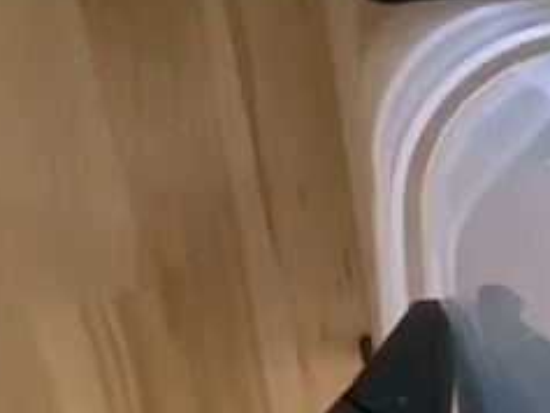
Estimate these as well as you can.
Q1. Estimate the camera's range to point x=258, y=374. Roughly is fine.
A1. Around 30 cm.

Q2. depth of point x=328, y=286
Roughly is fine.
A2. Around 29 cm.

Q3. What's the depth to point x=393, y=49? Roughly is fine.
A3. Around 25 cm.

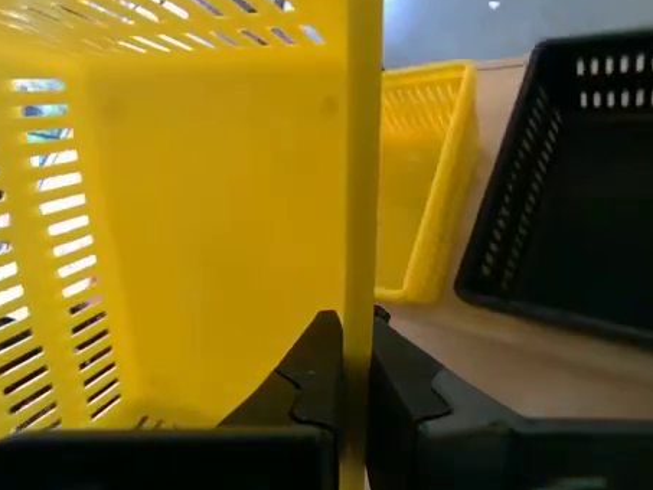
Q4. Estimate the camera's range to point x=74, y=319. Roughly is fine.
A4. Around 20 cm.

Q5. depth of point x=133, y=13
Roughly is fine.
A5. Around 16 cm.

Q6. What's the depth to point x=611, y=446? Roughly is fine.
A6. Around 4 cm.

